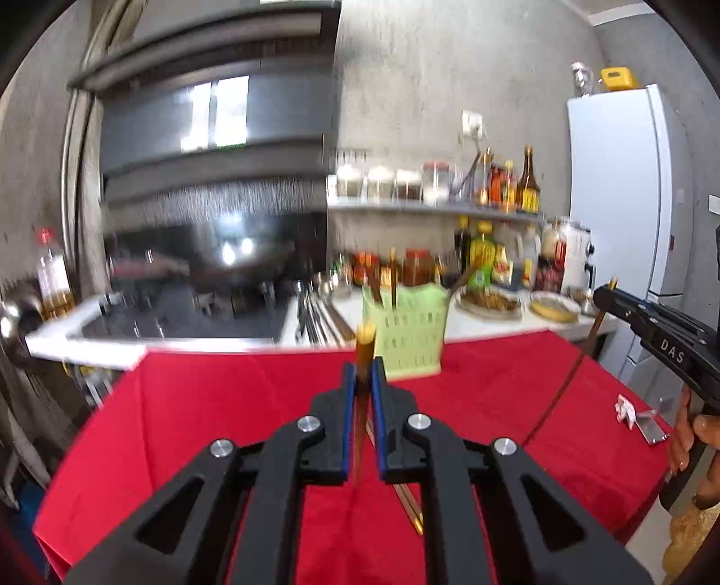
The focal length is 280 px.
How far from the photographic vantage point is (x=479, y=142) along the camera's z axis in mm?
835

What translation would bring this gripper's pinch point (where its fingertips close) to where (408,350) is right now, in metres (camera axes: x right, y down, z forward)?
(0.081, 0.043, 0.318)

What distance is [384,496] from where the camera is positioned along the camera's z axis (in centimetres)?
24.7

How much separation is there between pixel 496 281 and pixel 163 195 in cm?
126.7

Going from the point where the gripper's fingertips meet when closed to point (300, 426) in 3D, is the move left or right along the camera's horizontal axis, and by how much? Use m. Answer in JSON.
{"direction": "left", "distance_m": 0.017}

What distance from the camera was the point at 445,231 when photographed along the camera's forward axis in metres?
0.94

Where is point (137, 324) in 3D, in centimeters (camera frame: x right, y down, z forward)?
(-60.1, 5.7, 57.6)

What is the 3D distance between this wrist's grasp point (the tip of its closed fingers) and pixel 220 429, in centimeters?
30.3

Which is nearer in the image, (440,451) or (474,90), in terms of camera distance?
(440,451)

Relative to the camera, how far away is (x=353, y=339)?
0.58m

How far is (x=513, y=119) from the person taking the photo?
0.81 metres

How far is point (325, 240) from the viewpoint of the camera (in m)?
0.90

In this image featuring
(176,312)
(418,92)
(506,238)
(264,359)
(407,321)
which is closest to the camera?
(407,321)

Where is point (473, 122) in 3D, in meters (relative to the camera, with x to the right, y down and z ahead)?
(0.421, -0.668, 0.801)

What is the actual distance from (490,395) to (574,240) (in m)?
0.79

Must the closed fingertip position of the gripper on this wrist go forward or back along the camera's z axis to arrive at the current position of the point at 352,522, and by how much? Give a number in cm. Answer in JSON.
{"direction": "forward", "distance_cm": 8.5}

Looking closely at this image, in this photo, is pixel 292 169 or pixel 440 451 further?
pixel 292 169

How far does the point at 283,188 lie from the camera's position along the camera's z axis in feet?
2.69

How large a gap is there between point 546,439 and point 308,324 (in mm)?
551

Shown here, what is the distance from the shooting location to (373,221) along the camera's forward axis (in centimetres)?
90.2

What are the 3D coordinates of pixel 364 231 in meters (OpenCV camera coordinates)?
(0.018, -0.242, 0.910)

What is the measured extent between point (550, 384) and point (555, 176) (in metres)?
1.01

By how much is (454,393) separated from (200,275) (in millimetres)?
554

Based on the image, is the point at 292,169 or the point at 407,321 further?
the point at 292,169

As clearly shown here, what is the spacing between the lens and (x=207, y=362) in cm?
46.8

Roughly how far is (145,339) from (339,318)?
49.4cm

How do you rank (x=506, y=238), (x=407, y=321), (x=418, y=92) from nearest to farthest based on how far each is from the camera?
(x=407, y=321) < (x=418, y=92) < (x=506, y=238)
